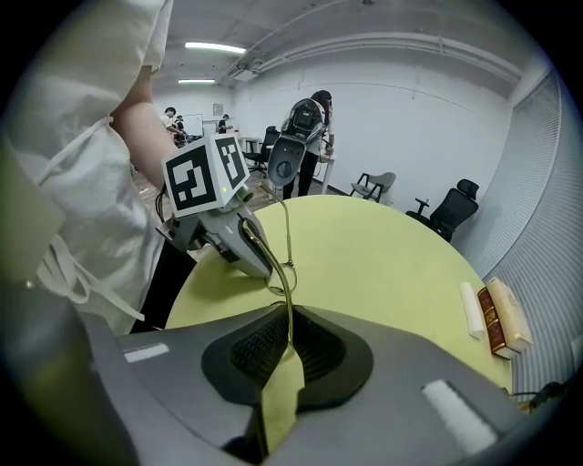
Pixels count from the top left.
[request] How much distance separates the camera from the spot at (x=328, y=203)?
[reply] approx. 485 millimetres
[request] I need to know which is nearer the camera, the spot at (x=221, y=298) or the spot at (x=186, y=163).
[reply] the spot at (x=186, y=163)
[request] Depth of the spot at (x=319, y=242) minus depth of the spot at (x=176, y=168)?
[reply] approx. 205 millimetres
